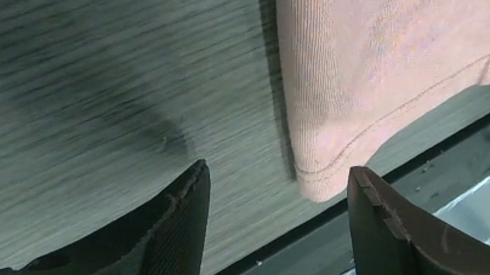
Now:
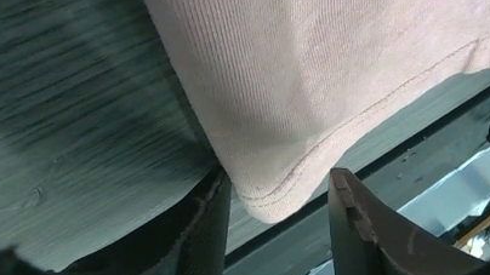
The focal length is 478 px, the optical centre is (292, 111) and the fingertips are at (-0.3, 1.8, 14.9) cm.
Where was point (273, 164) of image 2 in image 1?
[328, 142]
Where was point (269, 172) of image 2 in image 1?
[324, 149]
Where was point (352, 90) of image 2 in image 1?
[395, 83]
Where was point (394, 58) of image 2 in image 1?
[427, 61]
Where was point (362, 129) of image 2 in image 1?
[397, 124]
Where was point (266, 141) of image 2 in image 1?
[330, 115]
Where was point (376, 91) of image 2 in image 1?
[411, 89]
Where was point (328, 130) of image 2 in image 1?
[372, 118]
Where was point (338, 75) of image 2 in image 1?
[387, 68]
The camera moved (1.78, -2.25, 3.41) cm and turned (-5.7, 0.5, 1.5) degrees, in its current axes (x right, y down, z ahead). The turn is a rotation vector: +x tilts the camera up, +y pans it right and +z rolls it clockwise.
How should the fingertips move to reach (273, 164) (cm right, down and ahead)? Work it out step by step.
Same point in image 1: (328, 142)
Lens distortion: small
Without the rotation = (328, 142) rotated by (5.7, -0.5, -1.5) degrees = (324, 94)
Disparity in y = 94 − 164 = -70 px
Pixels from centre = 94 − 111 = -17 px
Depth = (focal length × move down − pixels from centre × move ahead) / disparity = (478 × (-2.25) − (-17) × 3.41) / (-70) = (-1075.5 − (-57.97)) / (-70) = -1017.53 / (-70) = 14.5 cm
Right of the camera = (x − centre x) × depth / focal length = (273 − 292) × 14.5 / 478 = -0.6 cm
Down from the camera = (y − centre y) × depth / focal length = (164 − 111) × 14.5 / 478 = 1.6 cm
From the fingertips = (right, down, depth) − fingertips = (-0.6, 1.6, 14.5) − (-0.3, 1.8, 14.9) = (-0.3, -0.2, -0.4) cm
Between the fingers? yes
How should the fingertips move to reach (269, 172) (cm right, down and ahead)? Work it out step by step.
Same point in image 1: (324, 149)
Lens distortion: small
Without the rotation = (324, 149) rotated by (5.7, -0.5, -1.5) degrees = (320, 101)
Disparity in y = 101 − 172 = -71 px
Pixels from centre = 101 − 111 = -10 px
Depth = (focal length × move down − pixels from centre × move ahead) / disparity = (478 × (-2.25) − (-10) × 3.41) / (-71) = (-1075.5 − (-34.1)) / (-71) = -1041.4 / (-71) = 14.7 cm
Right of the camera = (x − centre x) × depth / focal length = (269 − 292) × 14.7 / 478 = -0.7 cm
Down from the camera = (y − centre y) × depth / focal length = (172 − 111) × 14.7 / 478 = 1.9 cm
From the fingertips = (right, down, depth) − fingertips = (-0.7, 1.9, 14.7) − (-0.3, 1.8, 14.9) = (-0.4, 0.1, -0.2) cm
Between the fingers? yes
